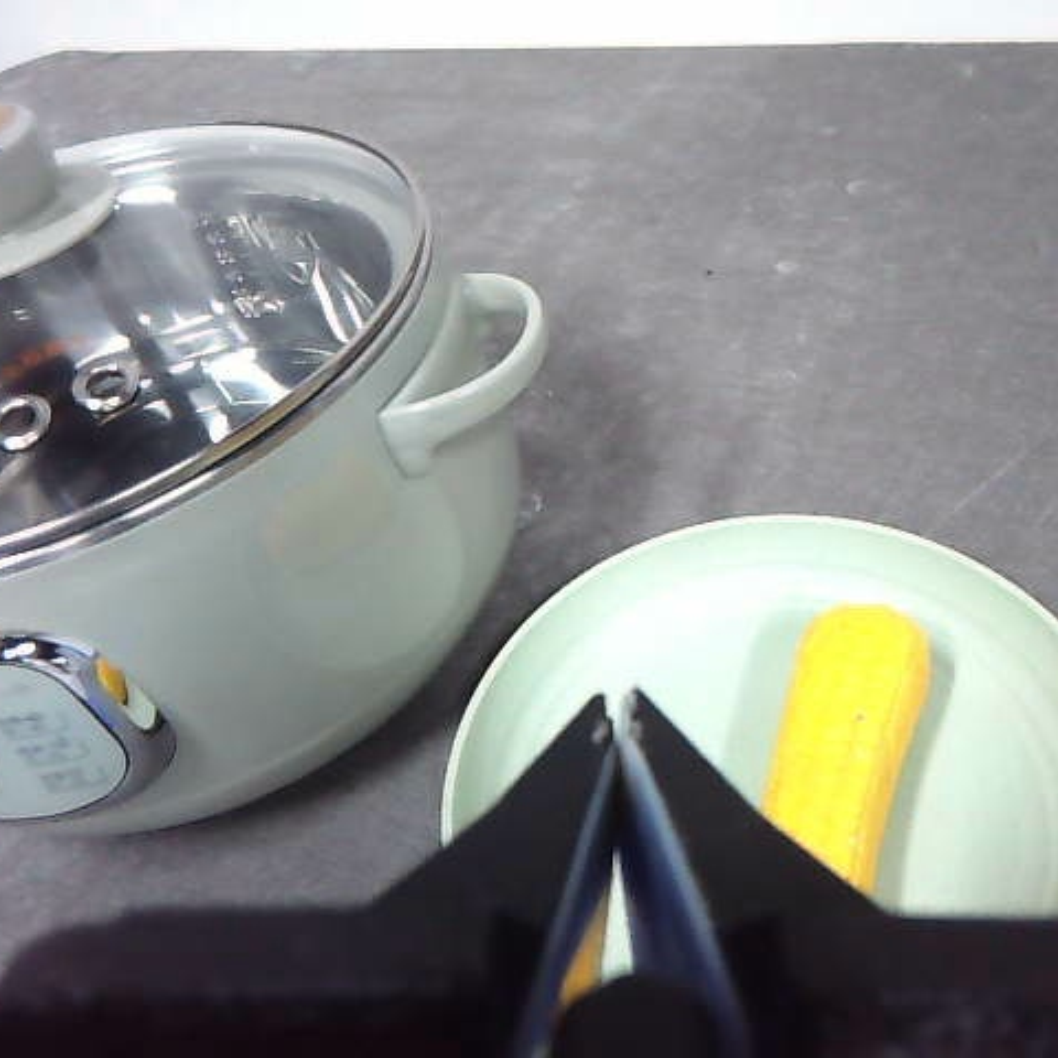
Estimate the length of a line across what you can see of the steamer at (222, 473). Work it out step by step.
Actual span ≈ 24.3 cm
Edges: (222, 124), (222, 810)
Span in pixels = 810 − 124 = 686 px
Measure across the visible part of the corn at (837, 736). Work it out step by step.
Actual span ≈ 3.6 cm
Edges: (781, 720), (906, 756)
Span in pixels = √((906 − 781)² + (756 − 720)²) = 130 px
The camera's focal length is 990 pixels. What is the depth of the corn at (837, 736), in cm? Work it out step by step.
Distance = focal length × actual span / span in pixels = 990 × 3.6 / 130 = 27.4 cm
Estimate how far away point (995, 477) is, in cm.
38.4
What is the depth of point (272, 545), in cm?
25.9
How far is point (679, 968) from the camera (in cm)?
8.8
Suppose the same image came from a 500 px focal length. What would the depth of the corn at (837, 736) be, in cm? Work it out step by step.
Distance = focal length × actual span / span in pixels = 500 × 3.6 / 130 = 13.8 cm
